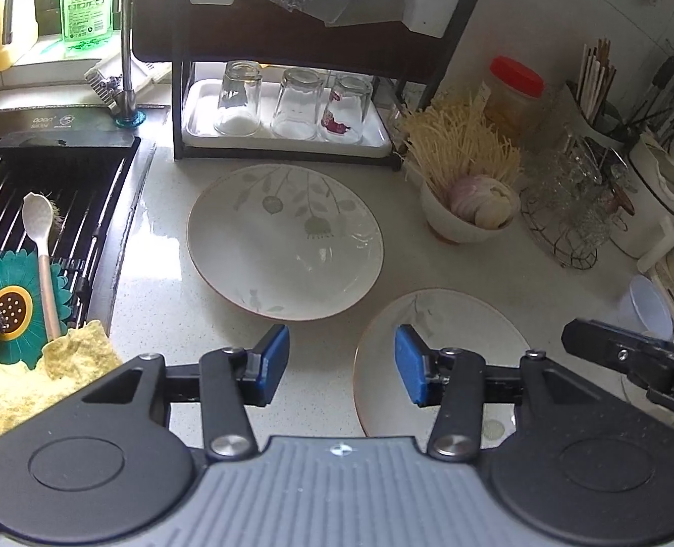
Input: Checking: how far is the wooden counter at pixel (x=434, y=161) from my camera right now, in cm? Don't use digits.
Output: not in frame
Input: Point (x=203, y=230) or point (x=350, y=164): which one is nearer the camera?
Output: point (x=203, y=230)
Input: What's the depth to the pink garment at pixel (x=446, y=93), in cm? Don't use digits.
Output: no pink garment in view
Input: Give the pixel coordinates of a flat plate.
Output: (x=445, y=332)
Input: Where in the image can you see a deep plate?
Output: (x=286, y=242)
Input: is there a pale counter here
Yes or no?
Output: yes
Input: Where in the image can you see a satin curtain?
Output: satin curtain not visible
